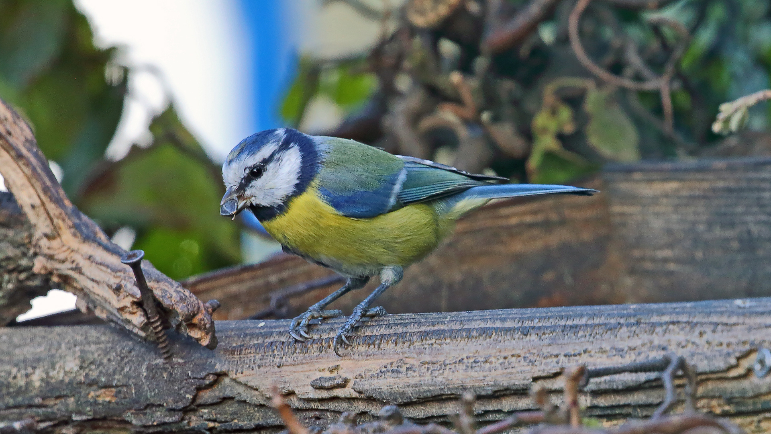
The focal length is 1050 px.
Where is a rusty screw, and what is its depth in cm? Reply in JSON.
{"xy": [148, 301], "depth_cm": 28.3}
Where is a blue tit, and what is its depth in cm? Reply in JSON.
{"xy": [352, 208], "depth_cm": 32.6}
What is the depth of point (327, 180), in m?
0.334
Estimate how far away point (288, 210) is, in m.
0.332
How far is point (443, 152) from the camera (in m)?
0.479
